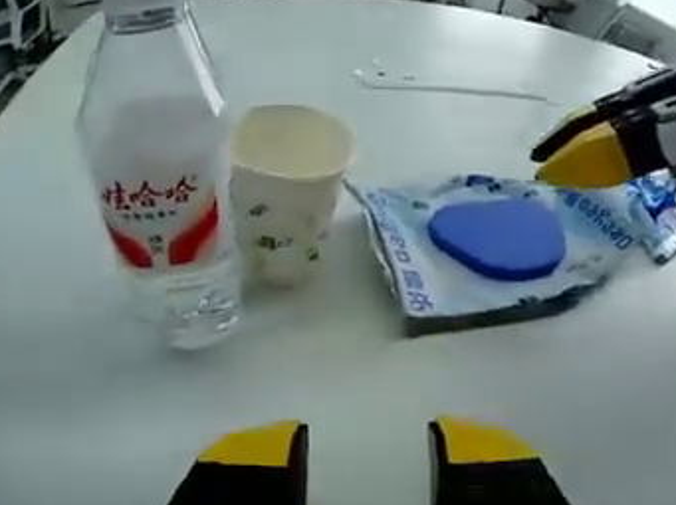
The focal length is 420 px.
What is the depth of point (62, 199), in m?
0.247
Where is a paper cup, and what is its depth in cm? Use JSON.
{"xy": [292, 153], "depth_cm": 20.9}
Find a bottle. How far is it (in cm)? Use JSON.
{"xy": [151, 113], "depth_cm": 10.9}
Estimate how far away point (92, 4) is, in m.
3.515
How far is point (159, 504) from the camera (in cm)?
13.0
